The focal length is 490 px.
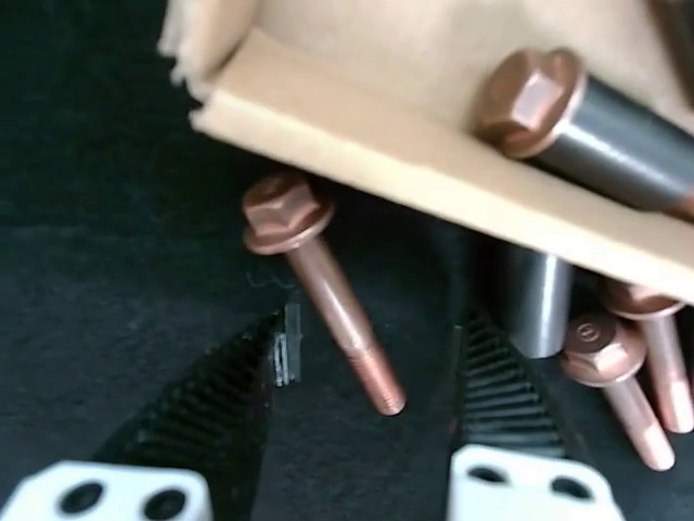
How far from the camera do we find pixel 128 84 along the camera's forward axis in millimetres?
96

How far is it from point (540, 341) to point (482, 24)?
0.226ft

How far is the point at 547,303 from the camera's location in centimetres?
10.9

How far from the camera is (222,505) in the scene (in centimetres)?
7.7

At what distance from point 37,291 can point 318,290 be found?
0.066 meters

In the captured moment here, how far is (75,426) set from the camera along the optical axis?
13.4cm

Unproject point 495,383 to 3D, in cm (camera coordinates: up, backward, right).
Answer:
(-2.5, -9.4, 3.0)

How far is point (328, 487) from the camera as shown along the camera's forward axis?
14.8 centimetres

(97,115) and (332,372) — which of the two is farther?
(332,372)

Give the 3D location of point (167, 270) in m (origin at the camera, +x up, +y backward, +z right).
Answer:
(-0.004, -0.114, -0.039)

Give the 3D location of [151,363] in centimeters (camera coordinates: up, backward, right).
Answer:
(-2.8, -12.5, -4.7)

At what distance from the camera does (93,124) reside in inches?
3.90

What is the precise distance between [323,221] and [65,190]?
0.183ft

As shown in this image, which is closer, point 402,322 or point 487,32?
point 487,32

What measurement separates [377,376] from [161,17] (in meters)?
0.087

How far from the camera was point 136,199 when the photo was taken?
106 millimetres

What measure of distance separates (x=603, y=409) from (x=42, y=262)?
14.8cm

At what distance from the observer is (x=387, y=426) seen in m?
0.138

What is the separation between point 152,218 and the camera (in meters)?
0.108

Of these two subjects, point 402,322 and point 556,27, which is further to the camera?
point 402,322

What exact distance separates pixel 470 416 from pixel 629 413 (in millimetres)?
66
